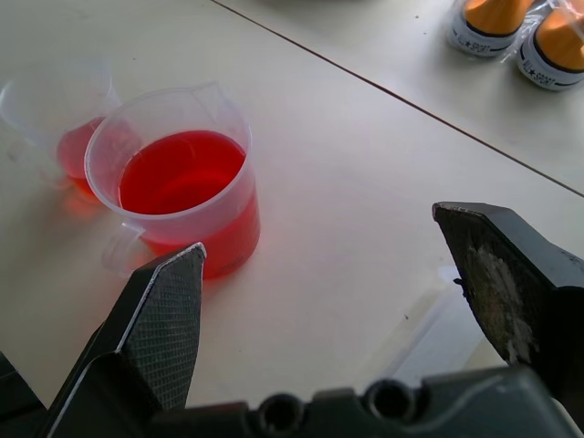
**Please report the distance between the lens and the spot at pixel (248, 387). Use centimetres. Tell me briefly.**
21.0cm or so.

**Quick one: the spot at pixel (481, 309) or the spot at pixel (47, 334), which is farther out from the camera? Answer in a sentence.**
I'd go with the spot at pixel (47, 334).

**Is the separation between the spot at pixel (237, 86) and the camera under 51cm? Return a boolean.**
true

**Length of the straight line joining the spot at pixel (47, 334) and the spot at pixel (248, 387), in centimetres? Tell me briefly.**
Just about 13.1cm.

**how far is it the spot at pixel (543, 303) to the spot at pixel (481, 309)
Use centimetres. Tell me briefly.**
Approximately 2.2cm.

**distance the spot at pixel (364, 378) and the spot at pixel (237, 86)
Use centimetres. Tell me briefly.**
Around 25.6cm, point to point.

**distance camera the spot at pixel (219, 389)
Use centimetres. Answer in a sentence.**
I'd say 20.9cm.

